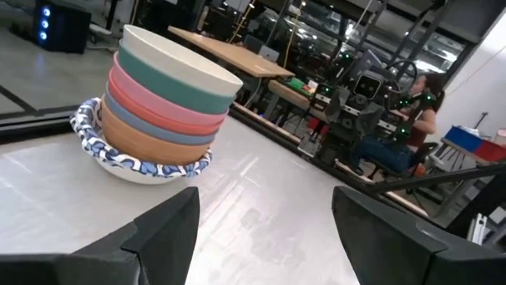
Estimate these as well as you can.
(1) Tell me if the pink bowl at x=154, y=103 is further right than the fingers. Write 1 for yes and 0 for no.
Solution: 0
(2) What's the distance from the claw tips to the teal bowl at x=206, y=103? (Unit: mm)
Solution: 221 mm away.
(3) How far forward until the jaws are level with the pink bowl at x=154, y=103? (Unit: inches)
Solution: Looks like 7.8 in.
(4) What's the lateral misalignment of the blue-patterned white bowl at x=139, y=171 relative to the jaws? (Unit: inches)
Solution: Estimate: 5.1 in to the left.
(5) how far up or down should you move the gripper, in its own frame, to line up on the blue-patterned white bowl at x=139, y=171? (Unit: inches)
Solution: Shift 2.9 in down.
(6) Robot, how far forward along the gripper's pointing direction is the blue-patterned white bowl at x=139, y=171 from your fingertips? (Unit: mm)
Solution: Still 193 mm.
